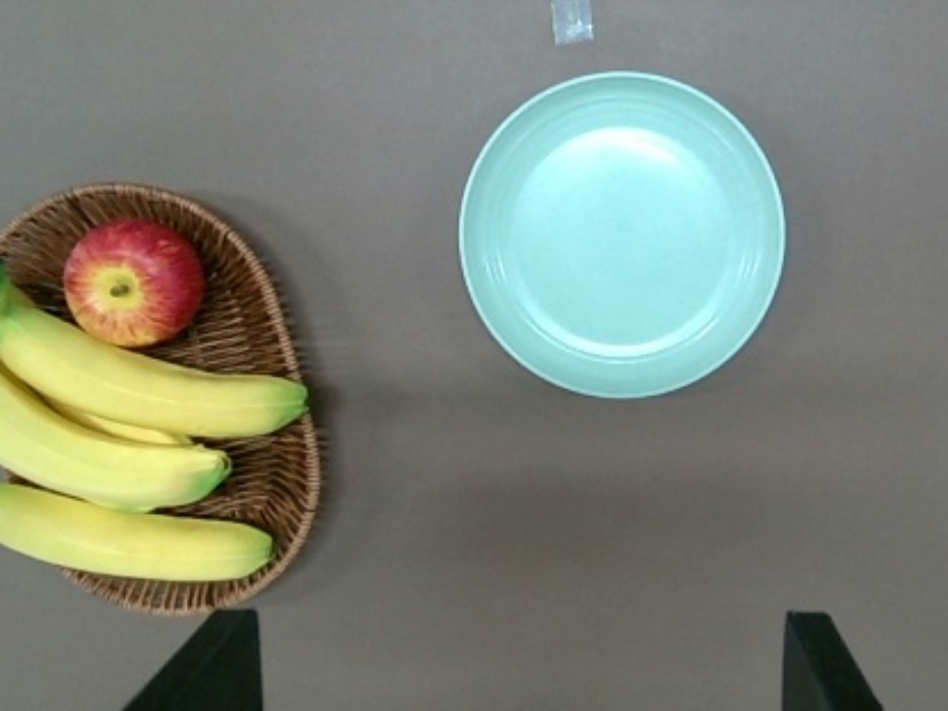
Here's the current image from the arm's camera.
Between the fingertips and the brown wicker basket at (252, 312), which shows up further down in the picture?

the fingertips

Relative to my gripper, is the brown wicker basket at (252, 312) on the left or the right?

left

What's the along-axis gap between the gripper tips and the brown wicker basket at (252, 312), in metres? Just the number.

0.398

